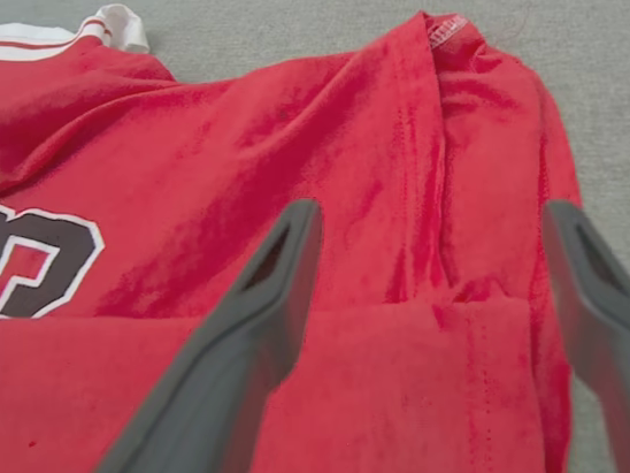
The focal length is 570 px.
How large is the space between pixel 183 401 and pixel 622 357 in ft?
0.181

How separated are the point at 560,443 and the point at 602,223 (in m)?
0.075

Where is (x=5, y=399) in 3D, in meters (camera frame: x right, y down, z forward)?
(-0.091, 0.048, 0.190)

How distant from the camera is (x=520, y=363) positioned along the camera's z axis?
0.145 metres

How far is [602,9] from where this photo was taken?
0.252 meters

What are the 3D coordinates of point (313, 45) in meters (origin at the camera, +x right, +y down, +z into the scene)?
(-0.001, -0.099, 0.288)

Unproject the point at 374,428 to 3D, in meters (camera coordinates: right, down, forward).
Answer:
(0.016, 0.049, 0.149)

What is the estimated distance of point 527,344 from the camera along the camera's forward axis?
0.147m

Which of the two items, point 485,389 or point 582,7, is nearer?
point 485,389

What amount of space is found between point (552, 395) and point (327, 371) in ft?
0.203

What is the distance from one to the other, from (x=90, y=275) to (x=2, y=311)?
0.105 feet

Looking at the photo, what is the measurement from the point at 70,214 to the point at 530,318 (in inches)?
7.14

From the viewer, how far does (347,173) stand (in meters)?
0.212

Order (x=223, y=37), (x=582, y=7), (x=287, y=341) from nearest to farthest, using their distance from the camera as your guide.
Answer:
(x=287, y=341), (x=582, y=7), (x=223, y=37)

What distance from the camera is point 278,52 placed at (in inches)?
11.47

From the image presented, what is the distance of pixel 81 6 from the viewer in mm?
403

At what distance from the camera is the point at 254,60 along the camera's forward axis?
0.958ft

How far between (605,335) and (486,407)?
0.076m

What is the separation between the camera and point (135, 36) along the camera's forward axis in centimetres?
31.6

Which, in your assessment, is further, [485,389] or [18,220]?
[18,220]

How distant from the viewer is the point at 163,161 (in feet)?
0.790

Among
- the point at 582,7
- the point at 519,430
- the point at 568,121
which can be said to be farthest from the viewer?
the point at 582,7

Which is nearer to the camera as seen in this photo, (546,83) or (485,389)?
(485,389)
